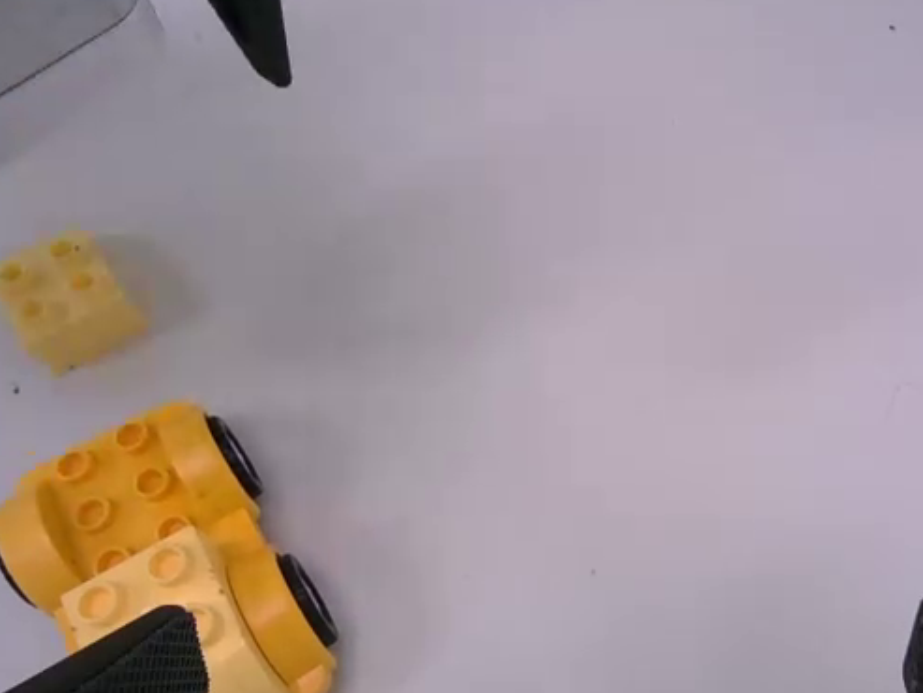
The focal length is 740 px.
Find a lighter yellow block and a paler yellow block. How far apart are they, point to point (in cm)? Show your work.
Lighter yellow block: at (180, 570), depth ≈ 16.7 cm
Paler yellow block: at (60, 294), depth ≈ 22.3 cm
Gap in the image plane ≈ 9.5 cm
Depth gap = 22.3 - 16.7 = 5.6 cm
Straight-line distance = √(gap in the image plane² + depth gap²) = √(9.5² + 5.6²) = 11.0 cm
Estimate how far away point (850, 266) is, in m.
0.272
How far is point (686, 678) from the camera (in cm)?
20.0
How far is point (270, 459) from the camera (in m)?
0.224
